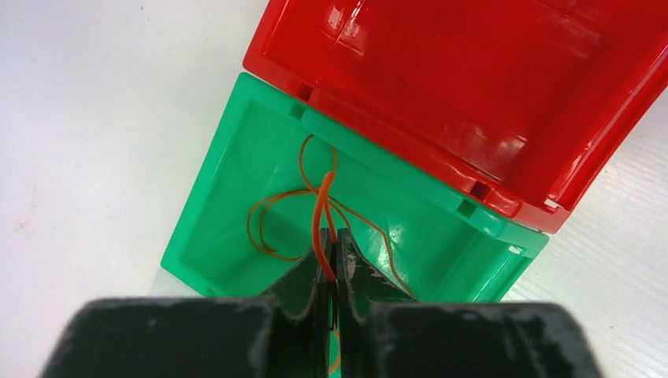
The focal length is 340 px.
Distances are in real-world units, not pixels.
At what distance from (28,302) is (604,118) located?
1.634ft

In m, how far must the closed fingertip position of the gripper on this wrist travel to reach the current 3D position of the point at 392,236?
0.10

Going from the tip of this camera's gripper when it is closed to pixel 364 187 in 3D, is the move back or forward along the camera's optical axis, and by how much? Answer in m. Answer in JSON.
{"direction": "forward", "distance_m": 0.087}

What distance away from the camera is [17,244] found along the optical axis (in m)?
0.33

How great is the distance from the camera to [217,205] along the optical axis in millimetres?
193

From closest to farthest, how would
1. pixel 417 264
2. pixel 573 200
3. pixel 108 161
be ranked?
pixel 573 200 < pixel 417 264 < pixel 108 161

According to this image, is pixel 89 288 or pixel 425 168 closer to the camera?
pixel 425 168

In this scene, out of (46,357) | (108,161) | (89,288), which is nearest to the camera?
(108,161)

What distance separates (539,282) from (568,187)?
0.276 ft

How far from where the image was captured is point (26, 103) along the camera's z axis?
11.71 inches

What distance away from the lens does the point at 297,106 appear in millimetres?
159

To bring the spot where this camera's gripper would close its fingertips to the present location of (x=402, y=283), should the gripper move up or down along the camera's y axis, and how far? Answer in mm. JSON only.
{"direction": "down", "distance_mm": 47}

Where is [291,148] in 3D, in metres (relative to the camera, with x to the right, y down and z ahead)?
(-0.034, -0.030, 0.242)

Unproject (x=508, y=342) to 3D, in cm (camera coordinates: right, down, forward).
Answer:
(1.5, 1.4, 3.1)

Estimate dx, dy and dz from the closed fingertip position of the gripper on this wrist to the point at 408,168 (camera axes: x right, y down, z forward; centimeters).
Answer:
(3.3, -2.8, 0.3)

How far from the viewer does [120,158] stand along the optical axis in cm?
28.3

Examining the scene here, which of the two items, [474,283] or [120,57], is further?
[120,57]

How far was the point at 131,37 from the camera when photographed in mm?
261

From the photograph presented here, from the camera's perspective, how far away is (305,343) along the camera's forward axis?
49 millimetres

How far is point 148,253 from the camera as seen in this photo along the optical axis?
293mm

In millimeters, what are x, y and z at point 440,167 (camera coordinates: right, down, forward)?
(44, -10, 148)

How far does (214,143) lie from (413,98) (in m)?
0.12

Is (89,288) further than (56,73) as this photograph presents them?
Yes

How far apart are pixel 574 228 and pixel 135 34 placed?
34.0cm

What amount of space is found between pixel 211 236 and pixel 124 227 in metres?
0.14

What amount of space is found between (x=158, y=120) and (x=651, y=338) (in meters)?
0.37

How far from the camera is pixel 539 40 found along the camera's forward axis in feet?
0.65
